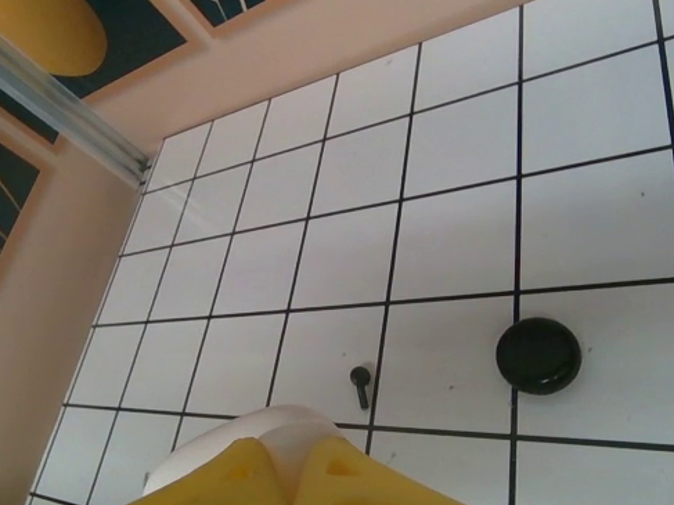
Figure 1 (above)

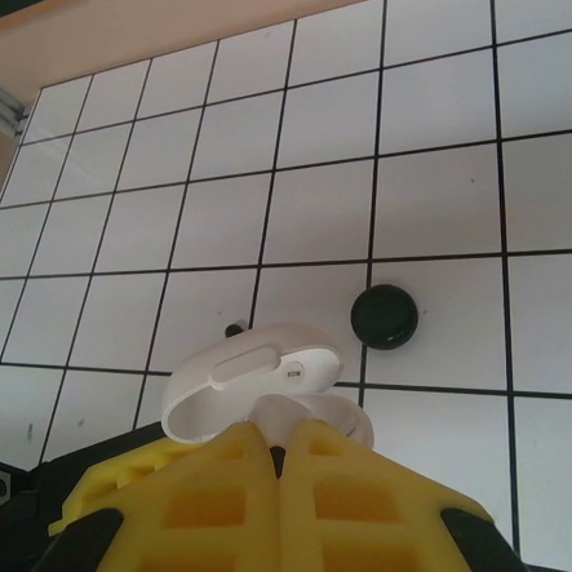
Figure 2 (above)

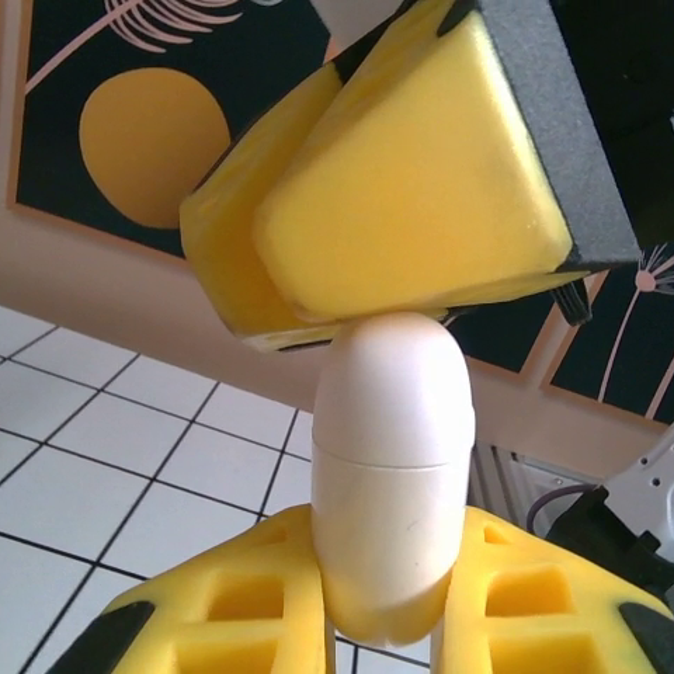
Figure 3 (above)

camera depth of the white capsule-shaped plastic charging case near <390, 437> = 6.5 cm
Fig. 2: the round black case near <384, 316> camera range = 37.1 cm
